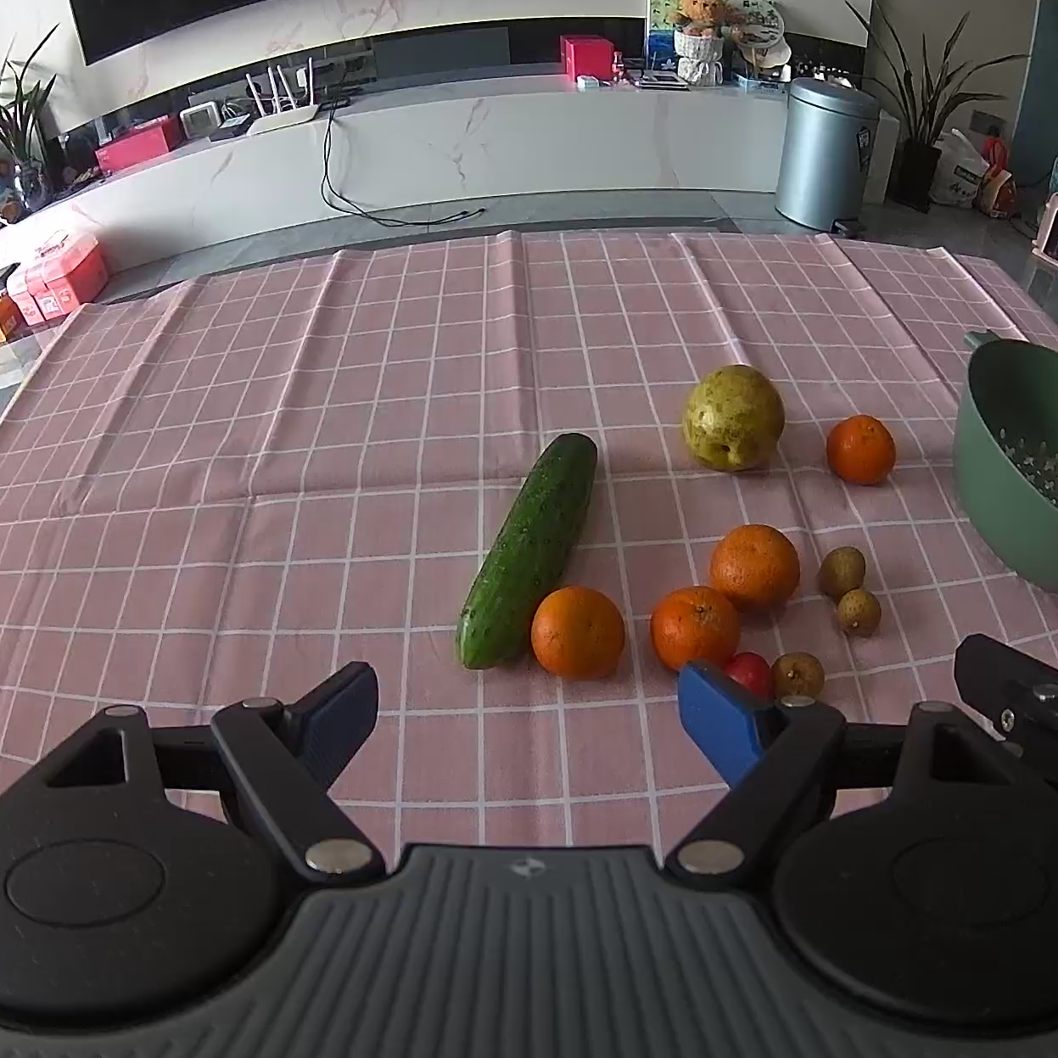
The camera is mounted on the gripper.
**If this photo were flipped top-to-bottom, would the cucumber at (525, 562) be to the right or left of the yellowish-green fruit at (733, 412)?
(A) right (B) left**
B

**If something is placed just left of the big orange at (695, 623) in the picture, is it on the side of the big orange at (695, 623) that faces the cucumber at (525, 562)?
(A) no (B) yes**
B

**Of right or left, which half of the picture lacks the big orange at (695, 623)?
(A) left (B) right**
A

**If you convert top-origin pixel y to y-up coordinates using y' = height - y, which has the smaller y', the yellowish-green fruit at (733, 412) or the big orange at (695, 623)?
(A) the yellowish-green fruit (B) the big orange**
B

